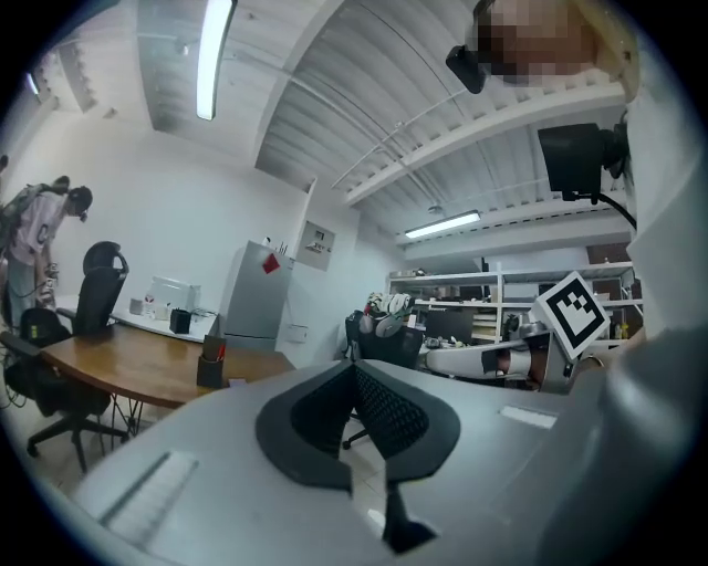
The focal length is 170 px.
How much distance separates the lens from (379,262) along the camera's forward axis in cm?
326.9

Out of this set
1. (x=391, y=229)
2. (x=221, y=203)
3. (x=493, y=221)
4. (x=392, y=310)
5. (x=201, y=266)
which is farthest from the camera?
(x=391, y=229)

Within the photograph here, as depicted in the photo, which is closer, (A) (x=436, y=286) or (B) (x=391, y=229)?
(A) (x=436, y=286)

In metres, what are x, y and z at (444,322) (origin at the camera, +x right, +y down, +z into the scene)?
(1.184, 0.550, 1.996)

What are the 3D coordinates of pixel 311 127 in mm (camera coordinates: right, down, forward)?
(-479, -1741, 1475)

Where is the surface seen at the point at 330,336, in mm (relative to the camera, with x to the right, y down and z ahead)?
(-331, 800, 2283)

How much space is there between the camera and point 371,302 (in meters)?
1.09

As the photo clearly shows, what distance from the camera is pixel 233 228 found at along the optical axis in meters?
1.67

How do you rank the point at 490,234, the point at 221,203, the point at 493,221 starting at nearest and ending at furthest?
1. the point at 221,203
2. the point at 493,221
3. the point at 490,234

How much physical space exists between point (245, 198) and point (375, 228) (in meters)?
2.34

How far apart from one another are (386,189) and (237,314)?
8.227ft

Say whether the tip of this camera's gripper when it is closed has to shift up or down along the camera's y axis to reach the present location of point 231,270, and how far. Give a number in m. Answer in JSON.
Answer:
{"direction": "up", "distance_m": 0.159}

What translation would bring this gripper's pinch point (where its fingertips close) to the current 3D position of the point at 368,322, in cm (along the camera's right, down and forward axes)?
(9.2, 22.1, 95.6)

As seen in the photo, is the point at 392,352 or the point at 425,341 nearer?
the point at 392,352

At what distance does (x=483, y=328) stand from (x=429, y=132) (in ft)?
8.11

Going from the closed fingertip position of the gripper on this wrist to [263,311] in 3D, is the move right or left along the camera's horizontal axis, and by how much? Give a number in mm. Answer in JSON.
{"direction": "left", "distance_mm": 847}

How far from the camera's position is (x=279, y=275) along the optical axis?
5.098 feet

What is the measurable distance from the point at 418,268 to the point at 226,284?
13.104 feet

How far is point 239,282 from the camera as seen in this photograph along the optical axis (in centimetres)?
126.6

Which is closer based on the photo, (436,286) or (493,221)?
(493,221)

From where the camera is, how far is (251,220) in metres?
1.81

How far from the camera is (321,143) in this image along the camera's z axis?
1689 mm

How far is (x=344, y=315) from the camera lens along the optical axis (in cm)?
247.1

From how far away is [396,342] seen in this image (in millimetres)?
1065

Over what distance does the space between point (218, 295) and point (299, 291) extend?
37.27 inches

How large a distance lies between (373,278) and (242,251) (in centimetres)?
224.9

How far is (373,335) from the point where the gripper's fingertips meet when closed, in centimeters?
110.8
